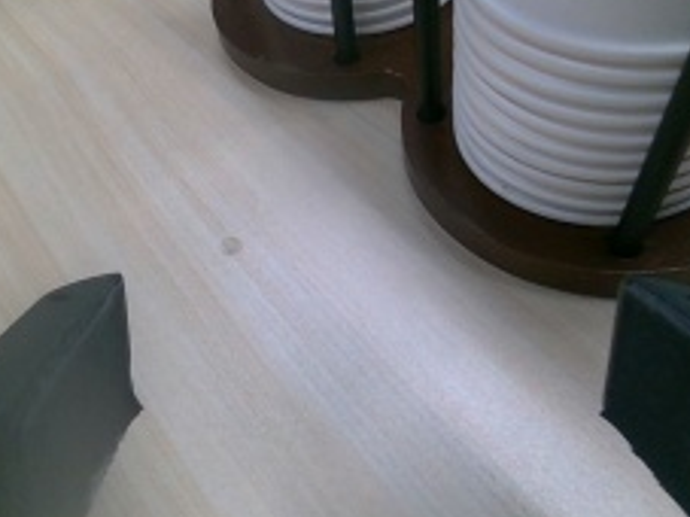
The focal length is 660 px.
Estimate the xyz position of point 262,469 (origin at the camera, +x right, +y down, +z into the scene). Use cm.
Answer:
(-1.9, 4.9, 15.1)

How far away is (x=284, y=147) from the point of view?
8.19 inches

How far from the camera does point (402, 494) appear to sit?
145mm

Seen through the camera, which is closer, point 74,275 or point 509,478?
point 509,478

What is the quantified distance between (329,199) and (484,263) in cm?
4.9

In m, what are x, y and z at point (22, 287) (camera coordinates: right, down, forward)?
(-0.095, 0.009, 0.189)

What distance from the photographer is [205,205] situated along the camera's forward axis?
19.9 centimetres

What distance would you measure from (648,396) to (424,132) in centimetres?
11.5

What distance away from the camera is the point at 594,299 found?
165mm

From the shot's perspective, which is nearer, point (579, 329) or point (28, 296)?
point (579, 329)

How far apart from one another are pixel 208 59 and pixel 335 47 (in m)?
0.056

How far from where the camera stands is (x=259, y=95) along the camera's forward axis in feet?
0.731

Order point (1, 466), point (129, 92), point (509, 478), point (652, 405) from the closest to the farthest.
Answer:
point (1, 466) < point (652, 405) < point (509, 478) < point (129, 92)

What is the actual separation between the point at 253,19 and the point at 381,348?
0.130m

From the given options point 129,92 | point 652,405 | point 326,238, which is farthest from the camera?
point 129,92

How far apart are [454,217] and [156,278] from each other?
0.277 ft

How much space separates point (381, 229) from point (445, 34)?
0.233 ft

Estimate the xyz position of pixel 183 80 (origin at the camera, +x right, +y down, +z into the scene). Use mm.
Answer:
(-58, -63, 233)

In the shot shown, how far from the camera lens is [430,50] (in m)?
0.171

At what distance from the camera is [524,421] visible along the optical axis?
15.1cm

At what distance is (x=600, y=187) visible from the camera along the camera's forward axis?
0.151 meters

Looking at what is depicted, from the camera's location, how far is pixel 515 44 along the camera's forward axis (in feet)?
0.448

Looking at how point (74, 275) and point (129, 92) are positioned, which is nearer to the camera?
point (74, 275)
